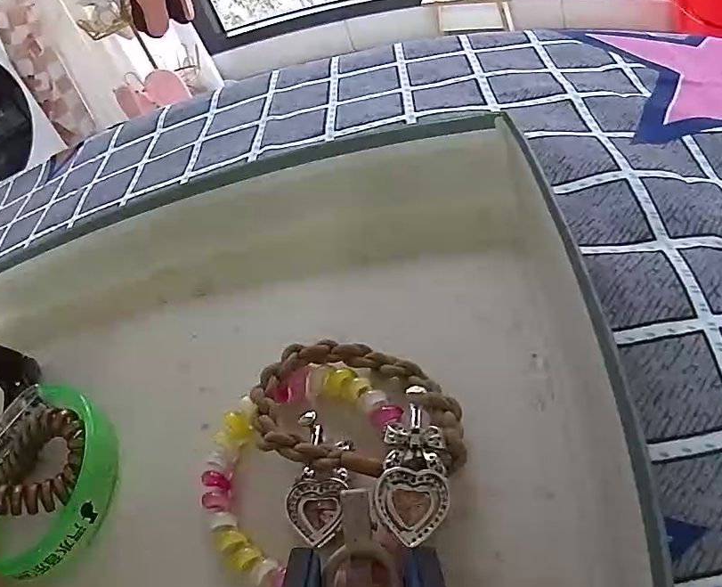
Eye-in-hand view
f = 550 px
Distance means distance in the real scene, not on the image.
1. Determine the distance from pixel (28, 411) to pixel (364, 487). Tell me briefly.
Straight line: 13.5 cm.
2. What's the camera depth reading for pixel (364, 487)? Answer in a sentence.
I'd say 13.1 cm.
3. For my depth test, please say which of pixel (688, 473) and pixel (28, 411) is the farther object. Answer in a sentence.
My answer is pixel (28, 411).
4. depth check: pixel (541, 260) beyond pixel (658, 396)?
yep
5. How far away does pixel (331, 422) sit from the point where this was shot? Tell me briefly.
Somewhere near 14.9 cm.
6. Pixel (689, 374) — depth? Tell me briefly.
13.9 cm from the camera.
